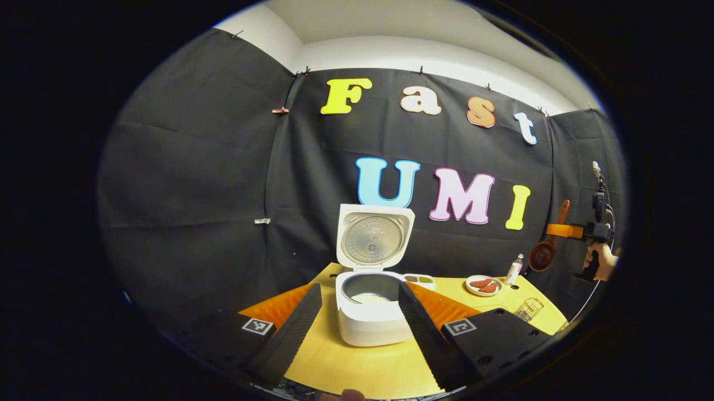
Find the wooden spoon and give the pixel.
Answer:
(546, 250)

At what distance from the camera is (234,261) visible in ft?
2.32

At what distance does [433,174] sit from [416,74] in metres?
0.79

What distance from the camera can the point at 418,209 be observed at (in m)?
0.88

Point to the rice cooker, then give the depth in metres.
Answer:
(371,312), 0.332 metres

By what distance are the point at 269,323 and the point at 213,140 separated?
849mm

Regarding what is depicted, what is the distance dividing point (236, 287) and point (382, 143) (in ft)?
3.90

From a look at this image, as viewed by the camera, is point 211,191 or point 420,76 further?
point 420,76

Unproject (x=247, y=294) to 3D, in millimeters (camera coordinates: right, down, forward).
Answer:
(-634, 589, 761)

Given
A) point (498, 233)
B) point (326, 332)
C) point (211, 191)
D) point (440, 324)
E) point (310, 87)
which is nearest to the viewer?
point (440, 324)

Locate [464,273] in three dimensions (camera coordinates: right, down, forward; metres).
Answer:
(0.598, 0.438, 0.804)

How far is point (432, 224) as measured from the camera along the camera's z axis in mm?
864

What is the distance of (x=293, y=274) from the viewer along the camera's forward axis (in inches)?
40.16

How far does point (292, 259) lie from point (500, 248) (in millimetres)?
1256

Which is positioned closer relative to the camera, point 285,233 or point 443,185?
point 443,185

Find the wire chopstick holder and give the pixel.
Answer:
(527, 307)

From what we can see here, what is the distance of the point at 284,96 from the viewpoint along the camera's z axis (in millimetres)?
917

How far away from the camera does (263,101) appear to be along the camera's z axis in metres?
0.76

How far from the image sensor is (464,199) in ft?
2.66

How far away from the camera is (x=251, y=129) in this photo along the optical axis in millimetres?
750
